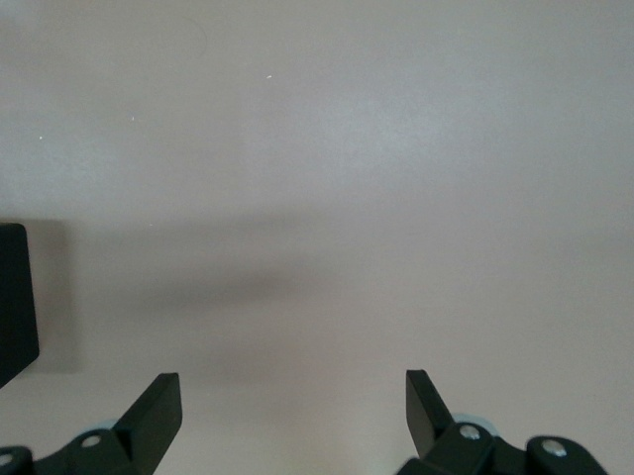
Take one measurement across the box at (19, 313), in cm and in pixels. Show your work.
True size ≈ 22.0 cm
Endpoints: (19, 224), (19, 373)
Size in the image = 373 - 224 = 149 px
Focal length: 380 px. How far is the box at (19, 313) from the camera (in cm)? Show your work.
Depth = focal length * true size / size in the image = 380 * 22.0 / 149 = 56.1 cm
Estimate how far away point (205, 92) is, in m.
0.541
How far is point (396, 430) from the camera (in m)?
0.634
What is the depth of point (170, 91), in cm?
54.1
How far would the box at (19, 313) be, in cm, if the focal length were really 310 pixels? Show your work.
Depth = focal length * true size / size in the image = 310 * 22.0 / 149 = 45.8 cm
